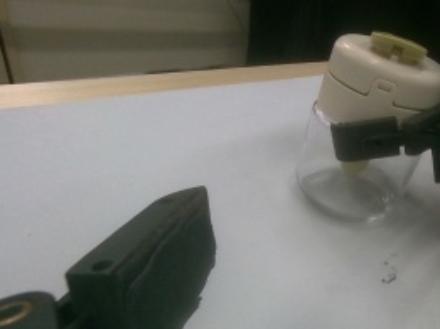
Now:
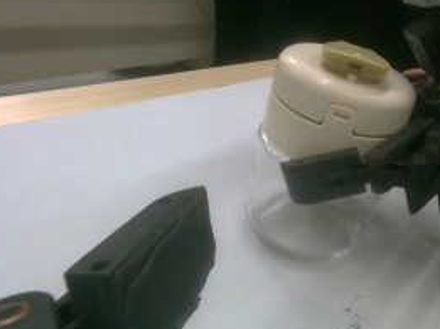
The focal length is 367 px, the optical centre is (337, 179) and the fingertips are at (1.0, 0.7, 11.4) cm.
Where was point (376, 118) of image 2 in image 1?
[413, 93]
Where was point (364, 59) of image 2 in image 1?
[406, 42]
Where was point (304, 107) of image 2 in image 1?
[353, 81]
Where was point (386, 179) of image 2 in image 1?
[418, 143]
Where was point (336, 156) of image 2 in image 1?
[378, 121]
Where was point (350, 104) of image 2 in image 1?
[392, 79]
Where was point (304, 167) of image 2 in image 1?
[350, 129]
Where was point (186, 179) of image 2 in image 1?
[240, 153]
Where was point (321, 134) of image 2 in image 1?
[366, 104]
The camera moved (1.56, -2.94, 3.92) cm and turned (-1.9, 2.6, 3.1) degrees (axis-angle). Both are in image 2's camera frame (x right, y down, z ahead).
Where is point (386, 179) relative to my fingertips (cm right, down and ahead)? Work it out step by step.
In image 1: (418, 143)
Lens distortion: small
With the camera's turn undone = (418, 143) rotated by (1.9, -2.6, -3.1) degrees = (399, 127)
Shift in y = 127 − 179 = -52 px
Pixels from centre = 127 − 179 = -52 px
Depth = (focal length × move down − pixels from centre × move ahead) ÷ shift = (367 × (-2.94) − (-52) × 3.92) ÷ (-52) = (-1078.98 − (-203.84)) ÷ (-52) = -875.14 ÷ (-52) = 16.8 cm
Right of the camera = (x − centre x) × depth ÷ focal length = (386 − 337) × 16.8 ÷ 367 = 2.2 cm
Down from the camera = (y − centre y) × depth ÷ focal length = (179 − 179) × 16.8 ÷ 367 = 0.0 cm
Offset = (right, down, depth) − fingertips = (2.2, 0.0, 16.8) − (1.0, 0.7, 11.4) = (1.2, -0.7, 5.4) cm
Between the fingers? no
